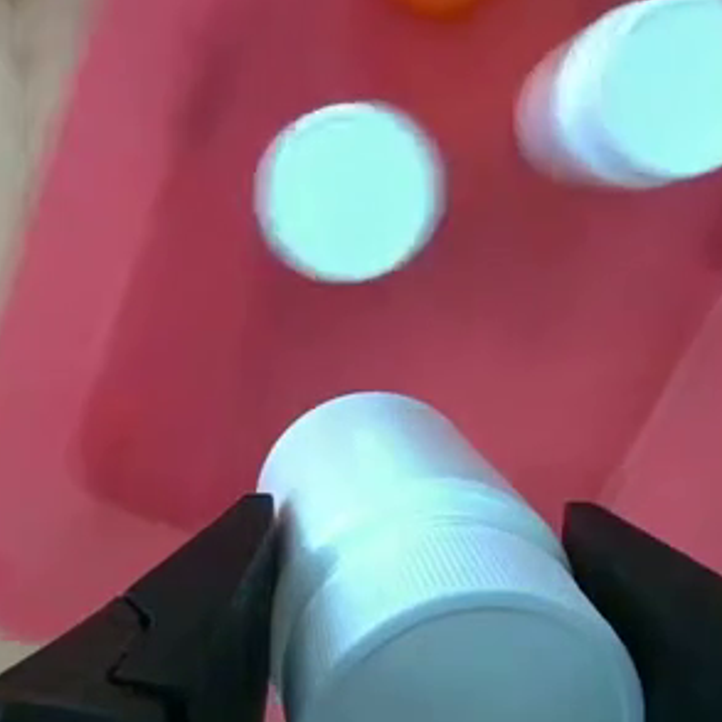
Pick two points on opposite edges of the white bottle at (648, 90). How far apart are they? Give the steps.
Actual span ≈ 3.5 cm
Opposite edges: (627, 6), (671, 180)
Span in the image = √((671 - 627)² + (180 - 6)²) = 179 px
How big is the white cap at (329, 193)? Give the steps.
Actual span ≈ 3.8 cm
Opposite edges: (257, 193), (442, 193)
Span in the image = 442 - 257 = 185 px
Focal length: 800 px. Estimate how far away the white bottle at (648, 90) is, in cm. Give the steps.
Depth = focal length · actual span / span in the image = 800 · 3.5 / 179 = 15.6 cm
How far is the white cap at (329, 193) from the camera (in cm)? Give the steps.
Depth = focal length · actual span / span in the image = 800 · 3.8 / 185 = 16.4 cm
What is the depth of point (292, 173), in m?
0.162
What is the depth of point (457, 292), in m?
0.241
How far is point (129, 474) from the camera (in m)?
0.258
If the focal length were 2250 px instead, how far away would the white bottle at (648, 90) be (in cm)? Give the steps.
Depth = focal length · actual span / span in the image = 2250 · 3.5 / 179 = 44.0 cm
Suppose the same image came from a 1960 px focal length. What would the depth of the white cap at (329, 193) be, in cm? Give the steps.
Depth = focal length · actual span / span in the image = 1960 · 3.8 / 185 = 40.3 cm
